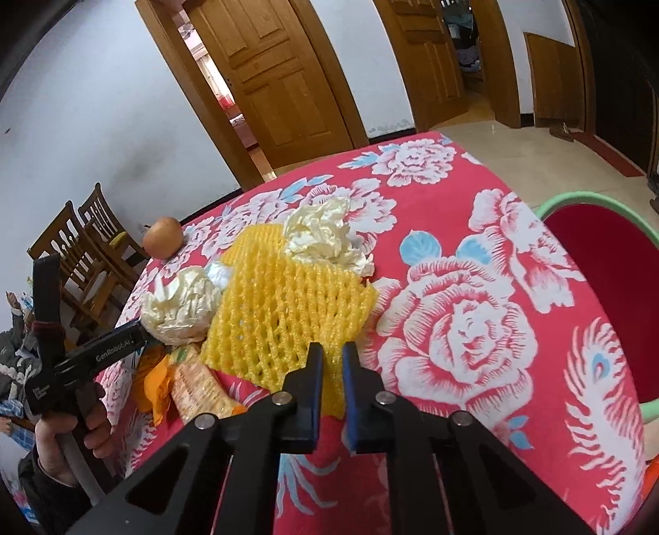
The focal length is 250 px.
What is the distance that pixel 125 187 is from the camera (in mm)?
1481

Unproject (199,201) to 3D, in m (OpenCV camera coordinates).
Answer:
(-1.045, -0.678, 1.739)

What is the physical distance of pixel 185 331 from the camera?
0.160 m

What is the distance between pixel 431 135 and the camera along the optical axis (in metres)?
0.307

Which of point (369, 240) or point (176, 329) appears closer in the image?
point (176, 329)

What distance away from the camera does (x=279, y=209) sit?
296mm

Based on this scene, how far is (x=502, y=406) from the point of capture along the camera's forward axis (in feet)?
0.309

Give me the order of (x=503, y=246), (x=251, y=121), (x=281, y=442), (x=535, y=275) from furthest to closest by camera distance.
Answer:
(x=251, y=121) > (x=503, y=246) > (x=535, y=275) > (x=281, y=442)

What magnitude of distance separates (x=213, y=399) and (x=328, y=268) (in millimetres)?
107

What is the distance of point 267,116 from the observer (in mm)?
1638

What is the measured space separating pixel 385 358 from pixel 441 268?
73mm

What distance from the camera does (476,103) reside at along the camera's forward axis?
1.837m

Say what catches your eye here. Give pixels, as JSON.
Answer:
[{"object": "yellow net", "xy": [284, 312]}]

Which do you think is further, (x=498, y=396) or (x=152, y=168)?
(x=152, y=168)

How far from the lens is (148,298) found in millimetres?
150

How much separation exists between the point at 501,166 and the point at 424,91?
944 millimetres

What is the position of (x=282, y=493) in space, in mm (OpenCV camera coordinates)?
(-26, 113, 101)

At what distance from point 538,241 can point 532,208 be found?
3.447 feet
